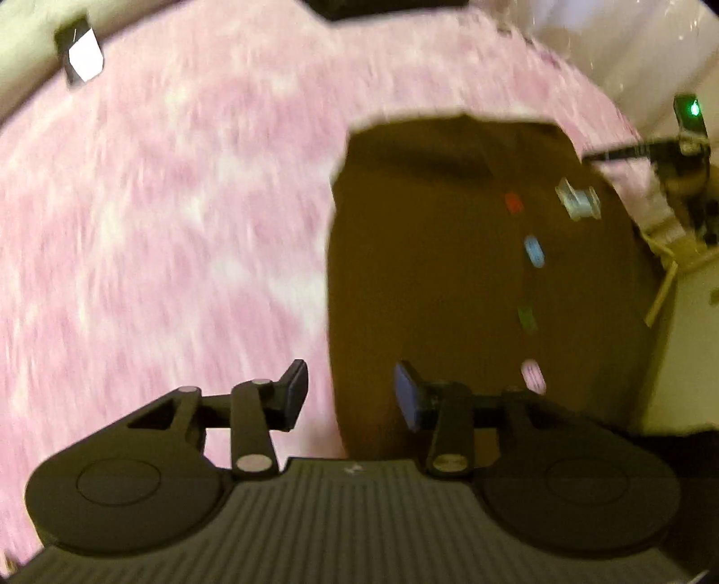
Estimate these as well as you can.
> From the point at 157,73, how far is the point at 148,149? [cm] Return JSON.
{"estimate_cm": 17.3}
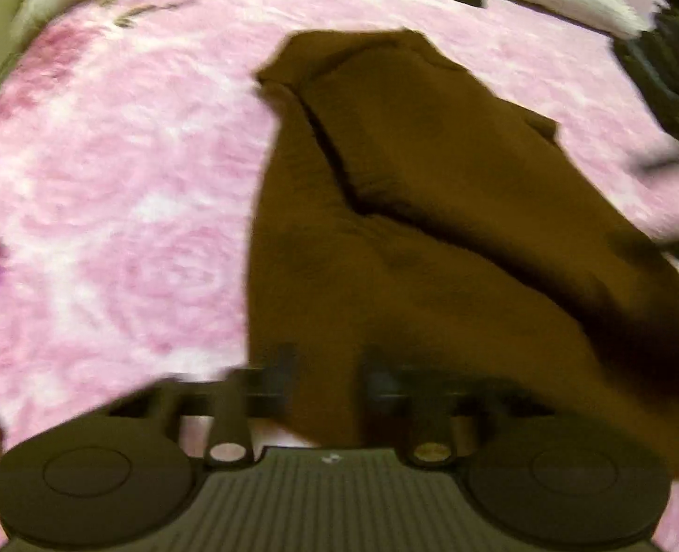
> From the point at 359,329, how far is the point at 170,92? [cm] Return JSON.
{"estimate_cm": 26.0}
